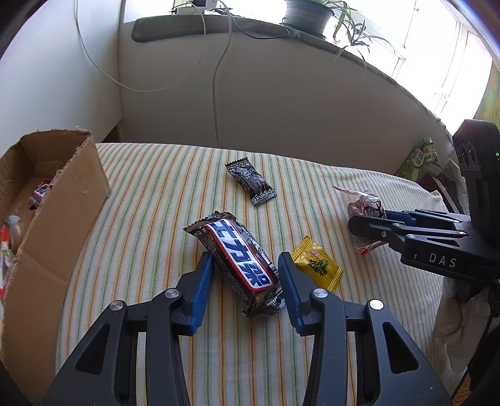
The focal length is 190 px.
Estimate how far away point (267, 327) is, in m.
0.11
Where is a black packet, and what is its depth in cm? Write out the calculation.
Position in the image: (252, 181)
Endpoints: (235, 160), (267, 201)
Span in the image = √((267 - 235)² + (201 - 160)²) = 52 px
Actual span ≈ 5.2 cm
Distance from the camera = focal length × actual span / span in the image = 190 × 5.2 / 52 = 19.0 cm
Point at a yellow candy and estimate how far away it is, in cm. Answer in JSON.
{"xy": [317, 267], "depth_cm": 13.4}
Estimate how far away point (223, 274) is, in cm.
12.7
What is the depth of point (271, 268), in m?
0.11
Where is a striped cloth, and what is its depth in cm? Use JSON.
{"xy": [156, 203], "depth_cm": 15.3}
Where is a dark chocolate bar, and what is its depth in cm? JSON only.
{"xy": [237, 256], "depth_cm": 11.1}
